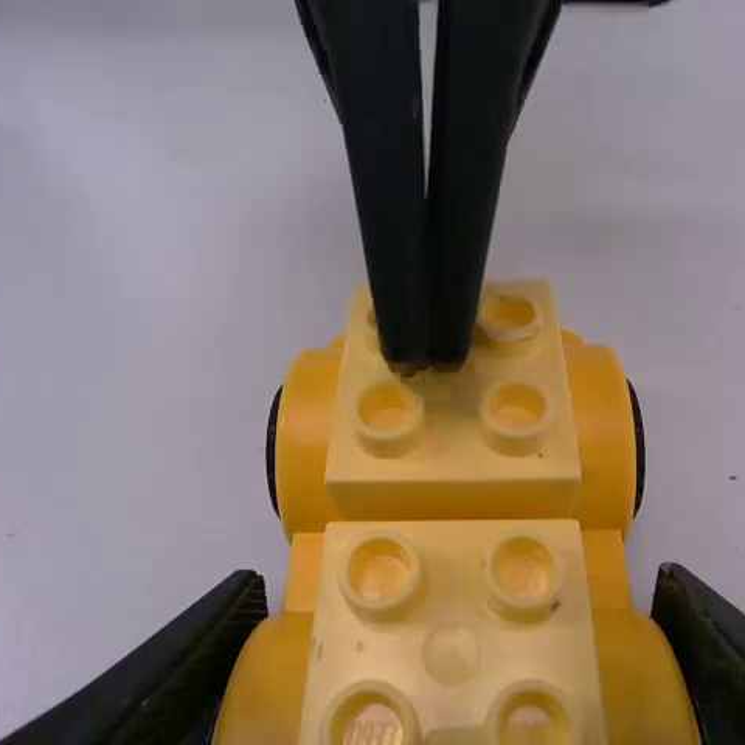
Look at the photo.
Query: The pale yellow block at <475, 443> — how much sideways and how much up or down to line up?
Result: The move is 0.1 inches to the right and 1.2 inches up.
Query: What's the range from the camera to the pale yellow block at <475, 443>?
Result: The camera is 3.2 inches from the pale yellow block at <475, 443>.
